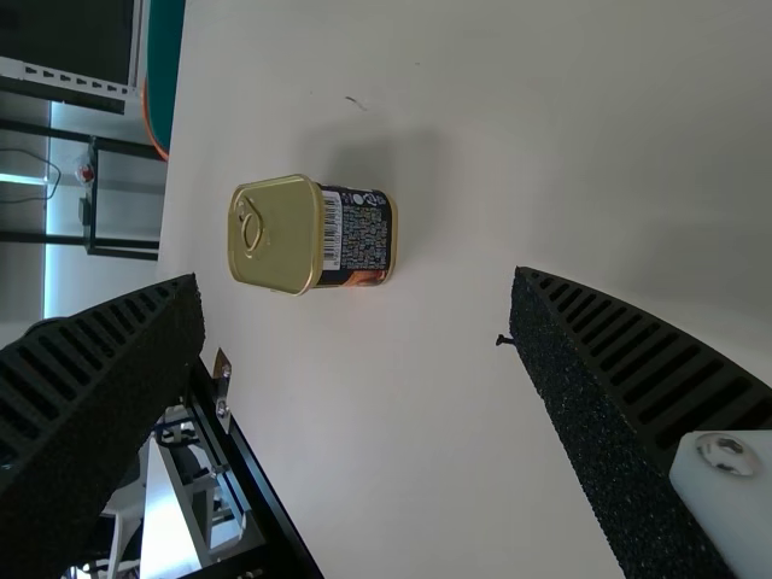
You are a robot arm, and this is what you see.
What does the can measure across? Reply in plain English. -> Something like 1.9 inches.
